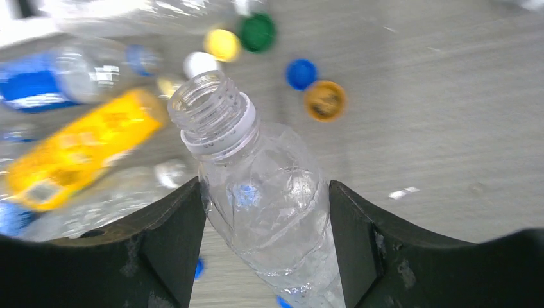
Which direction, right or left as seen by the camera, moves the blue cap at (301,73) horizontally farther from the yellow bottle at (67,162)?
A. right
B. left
A.

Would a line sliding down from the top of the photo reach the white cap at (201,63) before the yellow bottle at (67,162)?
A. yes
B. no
A.

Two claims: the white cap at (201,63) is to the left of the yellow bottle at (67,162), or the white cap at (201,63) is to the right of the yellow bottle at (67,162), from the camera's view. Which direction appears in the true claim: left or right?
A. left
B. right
B.

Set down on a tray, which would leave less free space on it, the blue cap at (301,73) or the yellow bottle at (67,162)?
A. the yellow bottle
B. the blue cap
A.

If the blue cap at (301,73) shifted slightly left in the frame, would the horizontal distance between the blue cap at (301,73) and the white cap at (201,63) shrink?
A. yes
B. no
A.

